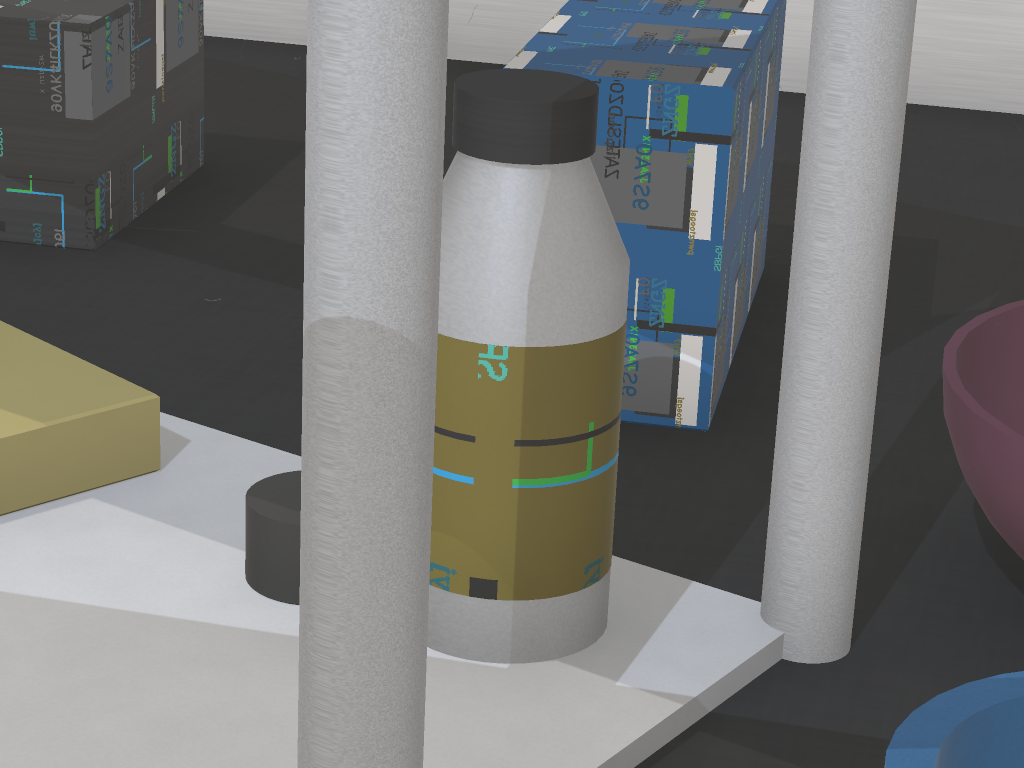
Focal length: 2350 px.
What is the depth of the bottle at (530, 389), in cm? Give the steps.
Real size ~ 12.6 cm
Endpoints: (521, 662), (541, 70)
Apparent size = sqrt((541 - 521)**2 + (662 - 70)**2) = 592 px
Distance from the camera = focal length * real size / apparent size = 2350 * 12.6 / 592 = 50.0 cm
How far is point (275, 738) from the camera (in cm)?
47.0
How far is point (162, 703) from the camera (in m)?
0.481
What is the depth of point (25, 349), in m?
0.616
